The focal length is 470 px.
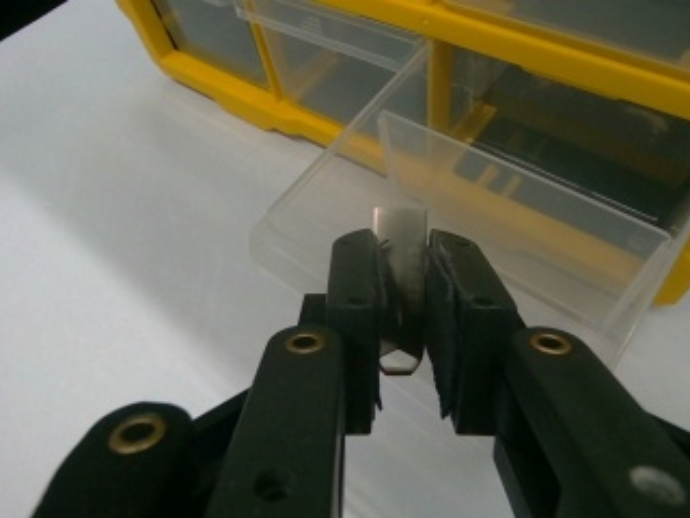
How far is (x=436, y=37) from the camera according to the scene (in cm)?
18.9

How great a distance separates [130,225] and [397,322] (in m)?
0.258

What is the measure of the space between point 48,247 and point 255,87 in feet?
0.568

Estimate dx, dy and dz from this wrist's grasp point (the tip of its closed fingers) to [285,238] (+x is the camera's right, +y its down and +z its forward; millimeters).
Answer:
(-34, -14, 52)

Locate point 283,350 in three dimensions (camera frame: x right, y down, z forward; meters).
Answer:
(-0.009, 0.014, 0.071)

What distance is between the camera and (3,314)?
28.7 cm

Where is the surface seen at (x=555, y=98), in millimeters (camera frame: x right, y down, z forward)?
(95, -72, 207)

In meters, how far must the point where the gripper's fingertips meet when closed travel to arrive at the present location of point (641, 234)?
0.090

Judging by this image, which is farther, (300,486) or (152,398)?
(152,398)

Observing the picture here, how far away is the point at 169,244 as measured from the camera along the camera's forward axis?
0.977ft

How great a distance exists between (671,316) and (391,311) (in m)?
0.192

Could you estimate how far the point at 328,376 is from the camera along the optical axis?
0.214 feet

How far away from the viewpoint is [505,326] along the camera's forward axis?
0.250 feet

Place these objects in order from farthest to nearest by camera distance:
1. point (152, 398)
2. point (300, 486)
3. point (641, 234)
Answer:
point (152, 398) → point (641, 234) → point (300, 486)

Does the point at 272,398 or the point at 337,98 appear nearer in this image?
the point at 272,398

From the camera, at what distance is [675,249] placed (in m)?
0.132

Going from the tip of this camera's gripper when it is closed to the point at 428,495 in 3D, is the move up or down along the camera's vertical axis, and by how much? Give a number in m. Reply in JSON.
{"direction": "down", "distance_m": 0.096}

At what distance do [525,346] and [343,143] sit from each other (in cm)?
12.7

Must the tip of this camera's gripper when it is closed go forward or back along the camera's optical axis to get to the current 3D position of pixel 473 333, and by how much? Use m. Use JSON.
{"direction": "back", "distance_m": 0.035}

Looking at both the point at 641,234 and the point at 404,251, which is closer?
the point at 404,251

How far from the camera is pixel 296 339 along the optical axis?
7.4 cm

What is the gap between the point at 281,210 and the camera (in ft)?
0.547

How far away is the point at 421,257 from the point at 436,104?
134mm

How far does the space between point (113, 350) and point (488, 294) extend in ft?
0.793

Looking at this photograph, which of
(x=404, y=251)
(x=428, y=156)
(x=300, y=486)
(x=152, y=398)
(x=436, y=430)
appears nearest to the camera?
(x=300, y=486)

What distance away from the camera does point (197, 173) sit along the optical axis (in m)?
0.328

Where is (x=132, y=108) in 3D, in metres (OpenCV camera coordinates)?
(-0.168, -0.119, 0.378)
